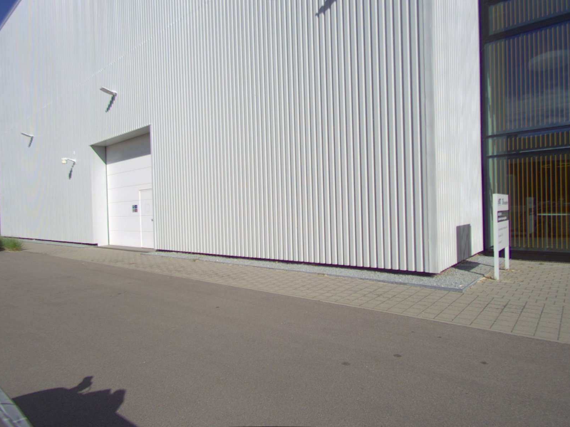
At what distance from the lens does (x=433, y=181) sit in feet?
20.7

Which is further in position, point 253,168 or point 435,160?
point 253,168

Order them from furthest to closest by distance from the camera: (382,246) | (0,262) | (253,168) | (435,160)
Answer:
1. (0,262)
2. (253,168)
3. (382,246)
4. (435,160)

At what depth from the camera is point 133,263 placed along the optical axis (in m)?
9.87

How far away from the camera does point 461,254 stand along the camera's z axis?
734 cm

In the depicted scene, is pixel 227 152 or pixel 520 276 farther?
pixel 227 152

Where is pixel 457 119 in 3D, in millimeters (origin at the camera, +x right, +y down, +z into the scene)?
(3539, -1885, 7420)

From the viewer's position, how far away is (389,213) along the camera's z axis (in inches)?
269

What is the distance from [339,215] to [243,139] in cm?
342

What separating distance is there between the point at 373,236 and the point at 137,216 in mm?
10419

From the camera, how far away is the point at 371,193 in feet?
23.2

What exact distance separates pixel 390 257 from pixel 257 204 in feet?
11.7

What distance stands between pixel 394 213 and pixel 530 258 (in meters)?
4.32

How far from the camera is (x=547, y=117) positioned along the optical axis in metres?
8.37

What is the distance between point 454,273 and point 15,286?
8985 mm

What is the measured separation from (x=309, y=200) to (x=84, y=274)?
19.0 feet

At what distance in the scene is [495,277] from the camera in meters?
6.52

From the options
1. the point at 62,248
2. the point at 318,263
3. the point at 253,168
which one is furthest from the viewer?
the point at 62,248

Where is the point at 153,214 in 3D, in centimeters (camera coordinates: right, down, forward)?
(-500, 5, 1334)

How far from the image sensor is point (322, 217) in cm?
780

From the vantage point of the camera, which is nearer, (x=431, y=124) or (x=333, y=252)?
(x=431, y=124)

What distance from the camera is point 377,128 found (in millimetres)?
6907

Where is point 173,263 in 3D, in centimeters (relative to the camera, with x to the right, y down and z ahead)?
(-303, 132, 955)
